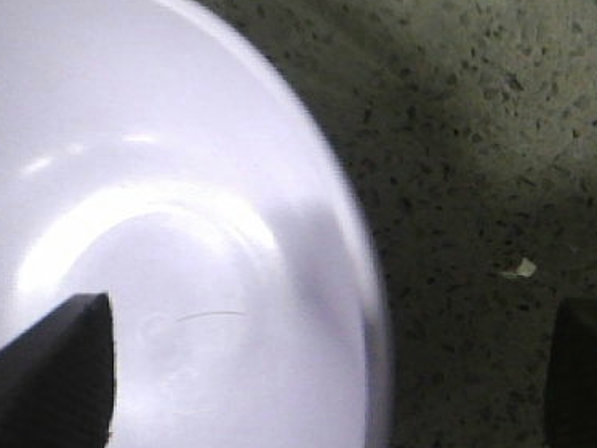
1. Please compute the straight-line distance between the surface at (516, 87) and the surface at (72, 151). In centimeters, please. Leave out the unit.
9.0
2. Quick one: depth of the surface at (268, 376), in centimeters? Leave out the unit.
15.4
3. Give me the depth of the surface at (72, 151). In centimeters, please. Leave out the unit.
16.4
